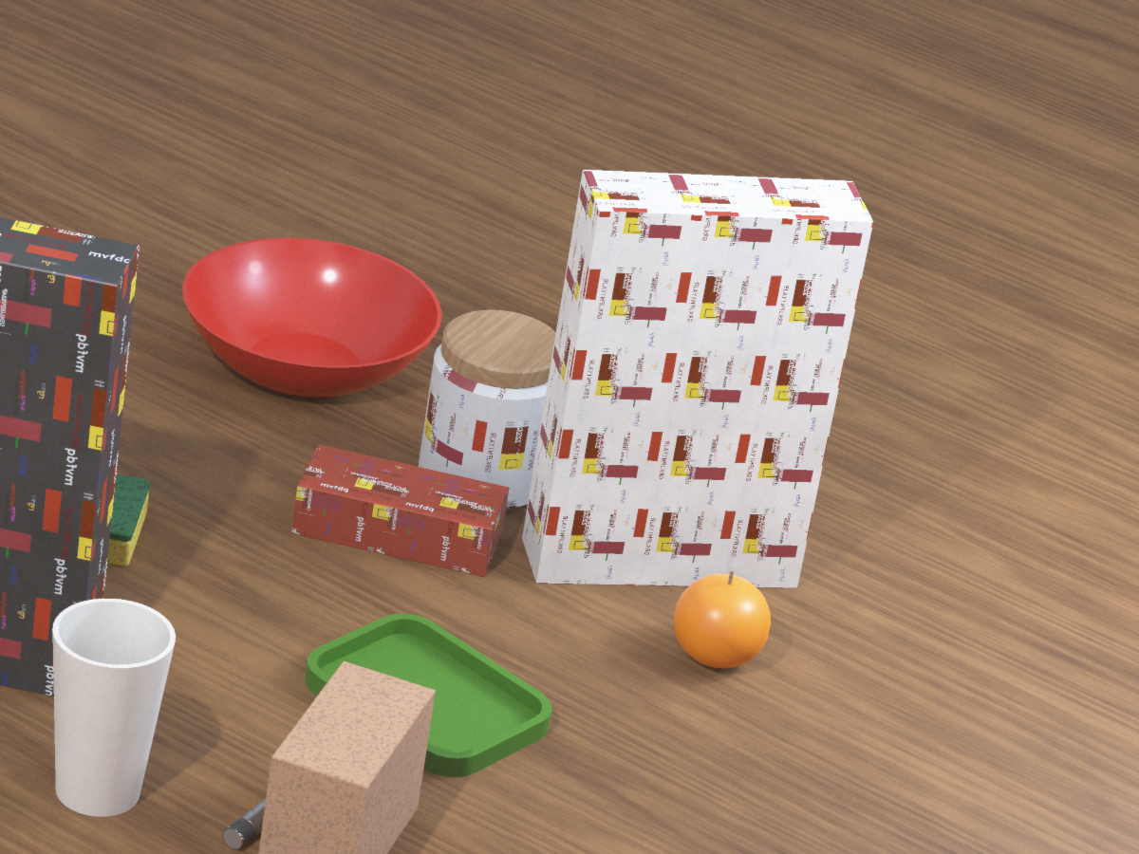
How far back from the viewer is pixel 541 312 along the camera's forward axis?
9.563 ft

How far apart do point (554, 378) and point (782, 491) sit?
16.9cm

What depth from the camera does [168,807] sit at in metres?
2.337

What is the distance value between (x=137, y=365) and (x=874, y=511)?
1.707ft

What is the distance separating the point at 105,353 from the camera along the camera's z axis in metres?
2.291

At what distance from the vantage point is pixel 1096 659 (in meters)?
2.622

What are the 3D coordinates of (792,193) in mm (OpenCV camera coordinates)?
(141, -148, 2518)

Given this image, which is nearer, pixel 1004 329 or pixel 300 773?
pixel 300 773

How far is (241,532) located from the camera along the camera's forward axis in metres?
2.603

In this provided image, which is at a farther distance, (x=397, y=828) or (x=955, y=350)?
(x=955, y=350)

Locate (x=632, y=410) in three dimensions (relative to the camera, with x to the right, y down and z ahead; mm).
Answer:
(40, -11, 2543)

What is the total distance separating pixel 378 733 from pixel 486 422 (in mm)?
393

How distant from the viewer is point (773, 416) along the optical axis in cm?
256.6

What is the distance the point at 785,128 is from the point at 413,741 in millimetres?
1055

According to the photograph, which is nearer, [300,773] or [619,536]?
[300,773]

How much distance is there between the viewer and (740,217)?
248.2 cm

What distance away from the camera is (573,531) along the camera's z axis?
258.5 cm
